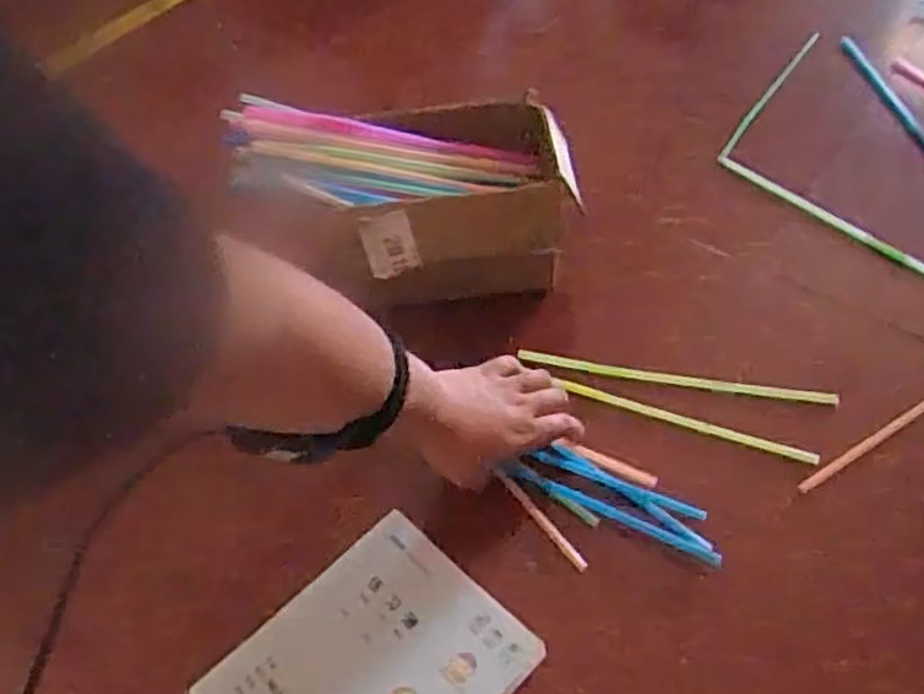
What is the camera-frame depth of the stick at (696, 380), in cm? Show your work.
Opposite edges: (518, 357), (838, 402)
Physical size across the view ≈ 27.0 cm
Size in pixels = √((838 - 518)² + (402 - 357)²) = 323 px
Focal length ≈ 820 px
Depth = focal length · physical size / size in pixels = 820 · 27.0 / 323 = 68.5 cm
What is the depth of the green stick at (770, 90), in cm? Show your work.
Opposite edges: (816, 32), (717, 160)
Physical size across the view ≈ 18.0 cm
Size in pixels = √((816 - 717)² + (160 - 32)²) = 162 px
Depth = focal length · physical size / size in pixels = 820 · 18.0 / 162 = 91.1 cm
